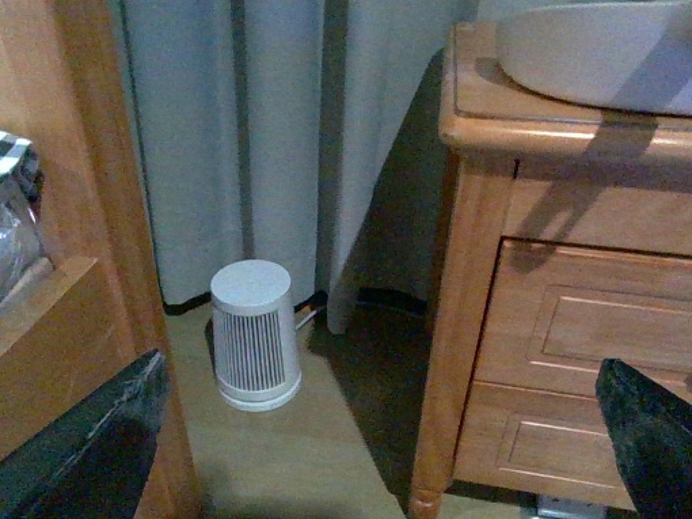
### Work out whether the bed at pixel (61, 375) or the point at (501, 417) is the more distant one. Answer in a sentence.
The point at (501, 417) is the farther one.

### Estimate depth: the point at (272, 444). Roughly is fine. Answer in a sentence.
It's roughly 725 millimetres from the lens.

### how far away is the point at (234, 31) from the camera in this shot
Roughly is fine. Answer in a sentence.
The point at (234, 31) sits about 736 millimetres away.

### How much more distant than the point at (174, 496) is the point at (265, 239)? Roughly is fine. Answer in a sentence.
My estimate is 276 millimetres.

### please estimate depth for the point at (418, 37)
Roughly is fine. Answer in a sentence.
The depth is 700 millimetres.

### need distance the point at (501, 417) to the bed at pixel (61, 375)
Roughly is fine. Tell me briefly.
Approximately 378 millimetres.

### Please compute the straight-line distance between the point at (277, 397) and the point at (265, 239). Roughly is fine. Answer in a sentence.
It's about 234 millimetres.

